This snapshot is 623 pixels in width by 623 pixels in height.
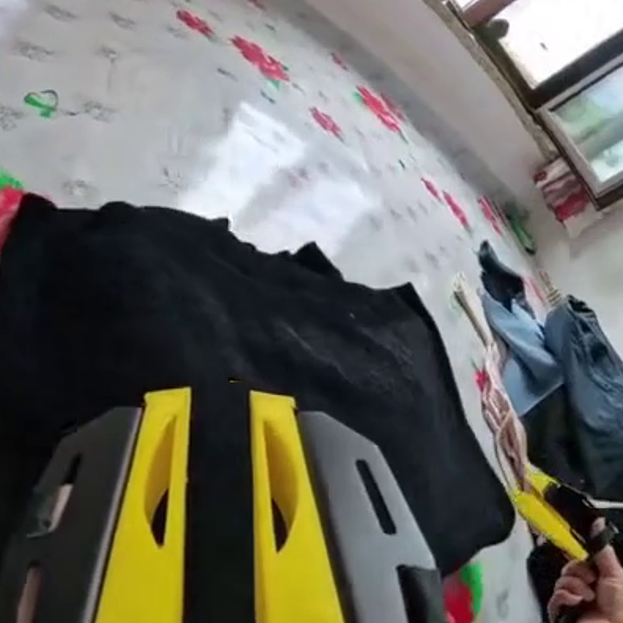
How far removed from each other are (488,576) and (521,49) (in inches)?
79.07

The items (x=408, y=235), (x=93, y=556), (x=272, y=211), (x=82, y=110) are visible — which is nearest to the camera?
(x=93, y=556)

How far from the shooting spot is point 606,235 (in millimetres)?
1679

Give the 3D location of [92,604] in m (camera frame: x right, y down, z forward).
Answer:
(-0.034, 0.046, 0.054)

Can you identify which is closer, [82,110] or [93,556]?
[93,556]

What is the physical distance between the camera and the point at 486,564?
1.553ft

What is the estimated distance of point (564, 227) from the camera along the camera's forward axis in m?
1.830

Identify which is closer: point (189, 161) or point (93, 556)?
point (93, 556)

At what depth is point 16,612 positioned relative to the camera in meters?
0.049

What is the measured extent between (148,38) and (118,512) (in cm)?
65.9

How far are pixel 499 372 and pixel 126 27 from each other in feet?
2.685

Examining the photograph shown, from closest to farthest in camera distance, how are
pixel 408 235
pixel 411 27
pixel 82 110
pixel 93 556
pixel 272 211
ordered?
1. pixel 93 556
2. pixel 82 110
3. pixel 272 211
4. pixel 408 235
5. pixel 411 27

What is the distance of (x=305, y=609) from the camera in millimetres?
61

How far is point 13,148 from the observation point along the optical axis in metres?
0.293

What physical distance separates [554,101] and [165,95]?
6.115ft

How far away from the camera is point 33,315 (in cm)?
21.9

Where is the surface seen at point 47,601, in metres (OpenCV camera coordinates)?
(-0.042, 0.046, 0.052)

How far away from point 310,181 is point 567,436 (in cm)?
58.2

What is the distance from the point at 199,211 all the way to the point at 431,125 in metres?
1.373

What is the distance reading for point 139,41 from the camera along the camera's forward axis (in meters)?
0.520

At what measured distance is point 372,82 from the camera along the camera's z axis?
4.332 feet

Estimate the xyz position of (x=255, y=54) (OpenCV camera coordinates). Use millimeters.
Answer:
(-86, -487, 769)
